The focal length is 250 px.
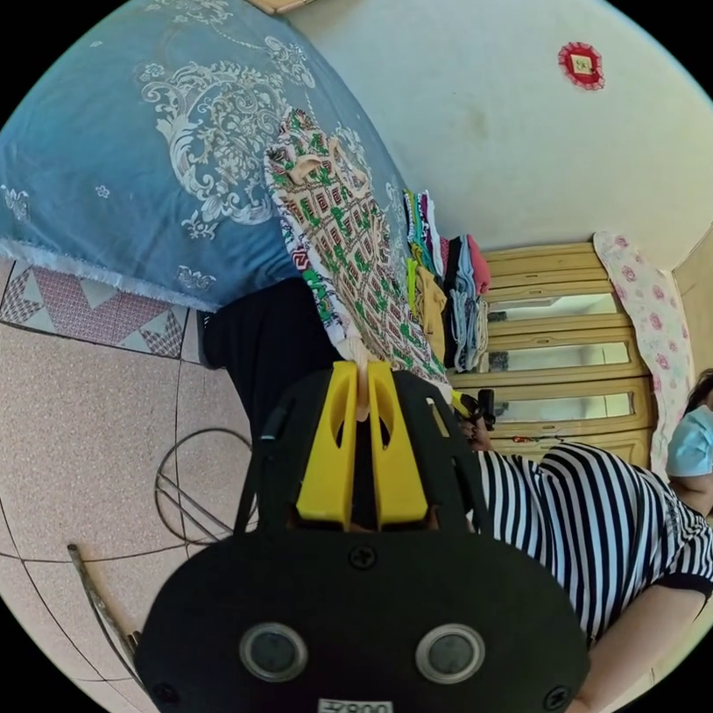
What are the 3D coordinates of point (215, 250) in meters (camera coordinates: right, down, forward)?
(-0.275, -0.211, 0.414)

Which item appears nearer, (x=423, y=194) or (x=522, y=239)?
(x=423, y=194)

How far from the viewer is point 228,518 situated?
909 mm

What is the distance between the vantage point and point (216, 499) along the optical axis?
885 mm

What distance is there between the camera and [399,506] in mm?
60

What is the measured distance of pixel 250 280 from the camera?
54.8 centimetres

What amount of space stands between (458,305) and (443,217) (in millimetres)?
845

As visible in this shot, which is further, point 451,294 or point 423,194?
point 451,294

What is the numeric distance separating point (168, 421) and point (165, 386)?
0.135 m

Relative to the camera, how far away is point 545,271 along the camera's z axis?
72.34 inches

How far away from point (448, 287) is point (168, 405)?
1.875 meters

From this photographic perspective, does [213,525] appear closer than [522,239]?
Yes

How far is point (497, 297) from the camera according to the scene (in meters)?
2.053

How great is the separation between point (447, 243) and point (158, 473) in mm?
2349

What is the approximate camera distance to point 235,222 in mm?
378

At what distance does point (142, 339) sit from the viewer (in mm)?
697

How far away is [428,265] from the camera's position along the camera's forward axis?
1.519 meters

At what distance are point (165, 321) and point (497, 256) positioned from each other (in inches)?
105.50

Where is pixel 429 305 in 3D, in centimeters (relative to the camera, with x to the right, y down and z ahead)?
(37.0, -26.4, 120.7)

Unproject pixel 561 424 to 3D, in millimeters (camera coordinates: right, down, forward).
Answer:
(1744, 552, 1601)

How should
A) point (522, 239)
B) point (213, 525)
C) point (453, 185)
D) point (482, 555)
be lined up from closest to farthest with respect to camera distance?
point (482, 555) < point (213, 525) < point (453, 185) < point (522, 239)

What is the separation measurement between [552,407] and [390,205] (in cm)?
204.8

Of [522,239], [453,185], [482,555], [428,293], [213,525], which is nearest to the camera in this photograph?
[482,555]
